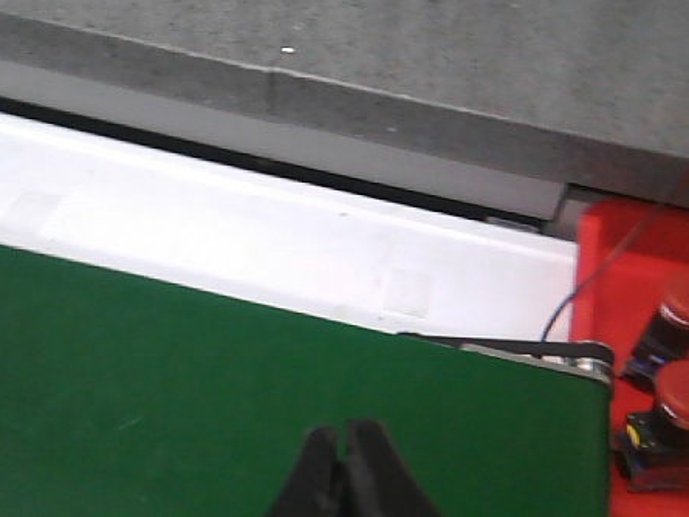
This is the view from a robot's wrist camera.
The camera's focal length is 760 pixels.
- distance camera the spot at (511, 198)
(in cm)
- About 56.2 cm from the camera.
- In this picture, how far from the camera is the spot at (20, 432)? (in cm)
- Around 34.5 cm.
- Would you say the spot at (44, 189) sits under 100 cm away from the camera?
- yes
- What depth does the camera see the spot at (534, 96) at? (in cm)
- 52.3 cm or so.
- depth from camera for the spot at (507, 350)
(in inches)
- 15.9 in from the camera.
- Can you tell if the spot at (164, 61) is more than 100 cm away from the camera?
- no
